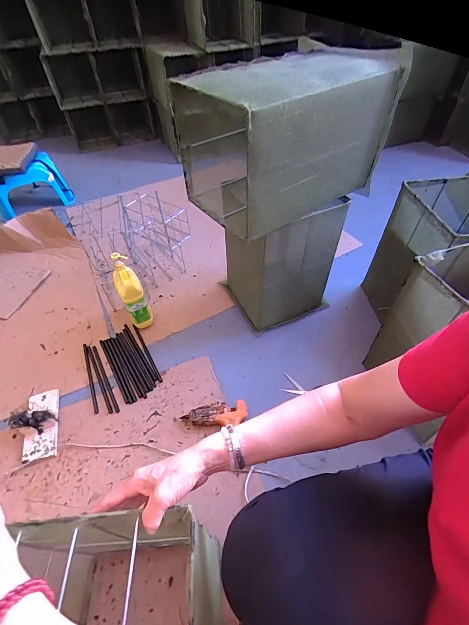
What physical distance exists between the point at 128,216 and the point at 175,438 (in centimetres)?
92.5

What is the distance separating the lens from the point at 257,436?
0.396 meters

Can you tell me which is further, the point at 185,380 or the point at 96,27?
the point at 96,27

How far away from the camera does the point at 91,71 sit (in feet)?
5.471

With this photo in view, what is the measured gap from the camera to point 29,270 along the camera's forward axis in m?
1.244

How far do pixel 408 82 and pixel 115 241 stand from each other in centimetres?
104.0

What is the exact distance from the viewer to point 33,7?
1476 millimetres

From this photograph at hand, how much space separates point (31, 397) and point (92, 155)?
1443 mm

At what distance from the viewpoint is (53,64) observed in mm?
1610

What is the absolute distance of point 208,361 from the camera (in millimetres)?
957

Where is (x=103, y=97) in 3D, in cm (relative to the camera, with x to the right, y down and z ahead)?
(-79.1, -129.5, 179.6)

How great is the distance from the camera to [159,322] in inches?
42.88

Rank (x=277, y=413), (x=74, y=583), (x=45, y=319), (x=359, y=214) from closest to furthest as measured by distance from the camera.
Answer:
(x=277, y=413) < (x=74, y=583) < (x=45, y=319) < (x=359, y=214)

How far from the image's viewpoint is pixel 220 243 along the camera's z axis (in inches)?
53.56

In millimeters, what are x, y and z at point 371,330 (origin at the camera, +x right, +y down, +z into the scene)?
(483, 63, 1047)

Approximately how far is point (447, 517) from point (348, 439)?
14.5cm

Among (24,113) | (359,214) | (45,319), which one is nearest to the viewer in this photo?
(45,319)

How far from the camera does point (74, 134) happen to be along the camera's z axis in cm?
196.4

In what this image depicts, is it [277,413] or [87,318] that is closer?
[277,413]

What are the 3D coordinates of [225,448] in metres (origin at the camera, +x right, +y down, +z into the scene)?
(-0.012, 0.177, 0.386)

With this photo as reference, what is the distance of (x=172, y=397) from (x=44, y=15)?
205.3 cm

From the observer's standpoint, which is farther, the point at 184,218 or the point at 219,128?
the point at 184,218

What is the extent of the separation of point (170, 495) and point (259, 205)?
0.545 meters
